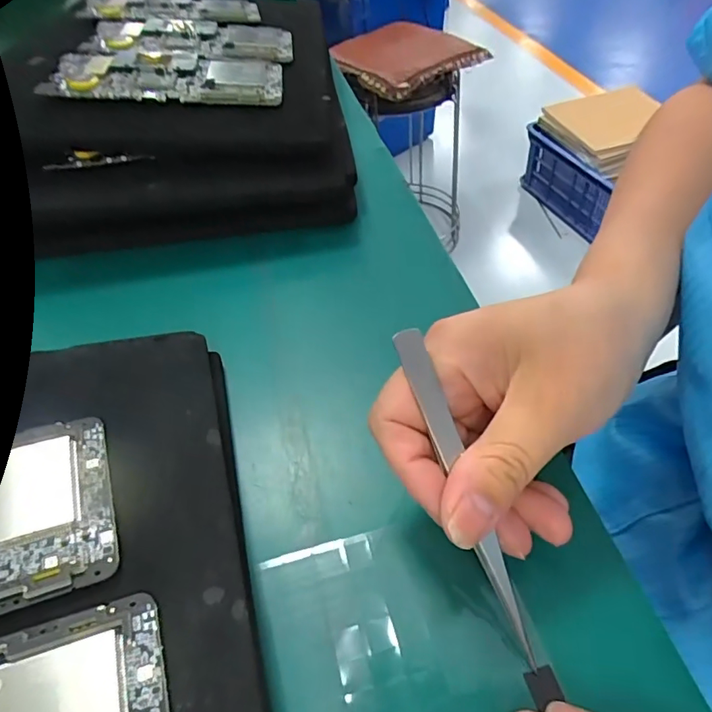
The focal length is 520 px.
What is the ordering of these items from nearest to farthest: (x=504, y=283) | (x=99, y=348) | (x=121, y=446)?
(x=121, y=446) → (x=99, y=348) → (x=504, y=283)

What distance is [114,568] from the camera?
0.578 ft

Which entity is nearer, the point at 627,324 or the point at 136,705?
the point at 136,705

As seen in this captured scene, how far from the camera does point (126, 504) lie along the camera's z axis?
0.194m

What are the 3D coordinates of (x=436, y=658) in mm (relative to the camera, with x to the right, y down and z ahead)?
(29, 108, 185)

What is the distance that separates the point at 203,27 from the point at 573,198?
1.213 meters

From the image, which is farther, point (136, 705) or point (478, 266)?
point (478, 266)

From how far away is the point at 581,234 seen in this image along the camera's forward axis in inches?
55.26

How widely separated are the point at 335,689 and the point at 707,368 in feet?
0.596

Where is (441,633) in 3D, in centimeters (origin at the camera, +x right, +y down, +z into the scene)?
(3.1, 10.2, 18.9)

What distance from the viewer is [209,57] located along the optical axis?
38.4cm

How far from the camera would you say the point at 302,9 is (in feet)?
1.528

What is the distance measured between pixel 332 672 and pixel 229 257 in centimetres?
24.5

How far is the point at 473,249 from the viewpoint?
5.092ft

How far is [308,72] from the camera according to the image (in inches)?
15.11

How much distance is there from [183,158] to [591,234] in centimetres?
129.1

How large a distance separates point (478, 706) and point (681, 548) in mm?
127

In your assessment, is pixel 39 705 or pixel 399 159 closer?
pixel 39 705

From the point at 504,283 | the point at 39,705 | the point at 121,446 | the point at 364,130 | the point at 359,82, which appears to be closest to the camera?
the point at 39,705

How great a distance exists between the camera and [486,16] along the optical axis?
84.82 inches

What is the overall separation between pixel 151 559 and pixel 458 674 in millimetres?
115

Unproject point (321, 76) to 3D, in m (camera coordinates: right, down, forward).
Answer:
(-0.026, -0.207, 0.383)

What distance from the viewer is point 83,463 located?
202 millimetres
